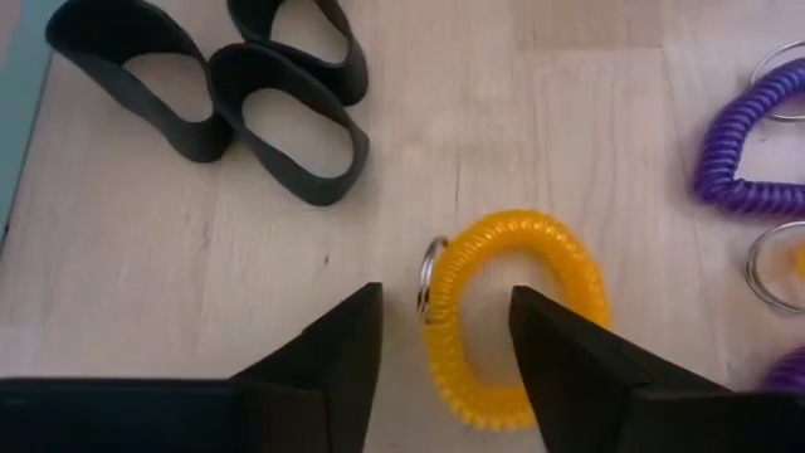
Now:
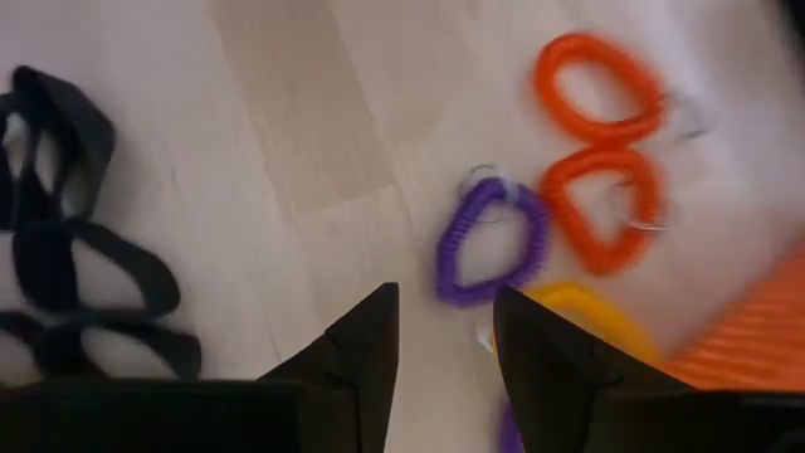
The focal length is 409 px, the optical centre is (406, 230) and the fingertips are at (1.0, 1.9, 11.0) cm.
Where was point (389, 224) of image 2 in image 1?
[643, 94]
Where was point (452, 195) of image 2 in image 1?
[733, 82]
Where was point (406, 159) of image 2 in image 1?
[683, 31]
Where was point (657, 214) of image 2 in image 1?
out of view
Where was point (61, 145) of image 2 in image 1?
out of view
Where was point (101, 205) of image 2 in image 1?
out of view
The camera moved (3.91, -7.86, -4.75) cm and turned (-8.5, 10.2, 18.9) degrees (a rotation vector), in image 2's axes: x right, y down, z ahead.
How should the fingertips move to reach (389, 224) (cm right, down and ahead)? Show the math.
In image 1: (643, 94)
Lens distortion: small
Corrected for the turn = (643, 94) rotated by (8.5, -10.2, -18.9) degrees = (504, -23)
Parallax in y = -23 - 224 = -247 px
Pixels from centre = -23 - 230 = -253 px
Depth = (focal length * move down - pixels from centre * move ahead) / parallax = (409 * (-7.86) - (-253) * (-4.75)) / (-247) = (-3214.74 - 1201.75) / (-247) = -4416.49 / (-247) = 17.9 cm
Right of the camera = (x - centre x) * depth / focal length = (389 - 406) * 17.9 / 409 = -0.7 cm
Down from the camera = (y - centre y) * depth / focal length = (224 - 230) * 17.9 / 409 = -0.3 cm
From the fingertips = (right, down, depth) - fingertips = (-0.7, -0.3, 17.9) - (1.0, 1.9, 11.0) = (-1.7, -2.2, 6.9) cm
Would the fingertips close on that exact spot? no
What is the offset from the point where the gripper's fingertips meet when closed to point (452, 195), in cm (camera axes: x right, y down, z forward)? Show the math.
In image 1: (733, 82)
Lens distortion: small
Corrected for the turn = (733, 82) rotated by (8.5, -10.2, -18.9) degrees = (579, -56)
Parallax in y = -56 - 195 = -251 px
Pixels from centre = -56 - 230 = -286 px
Depth = (focal length * move down - pixels from centre * move ahead) / parallax = (409 * (-7.86) - (-286) * (-4.75)) / (-251) = (-3214.74 - 1358.5) / (-251) = -4573.24 / (-251) = 18.2 cm
Right of the camera = (x - centre x) * depth / focal length = (452 - 406) * 18.2 / 409 = 2.0 cm
Down from the camera = (y - centre y) * depth / focal length = (195 - 230) * 18.2 / 409 = -1.6 cm
From the fingertips = (right, down, depth) - fingertips = (2.0, -1.6, 18.2) - (1.0, 1.9, 11.0) = (1.0, -3.5, 7.2) cm
Would the fingertips close on that exact spot? no
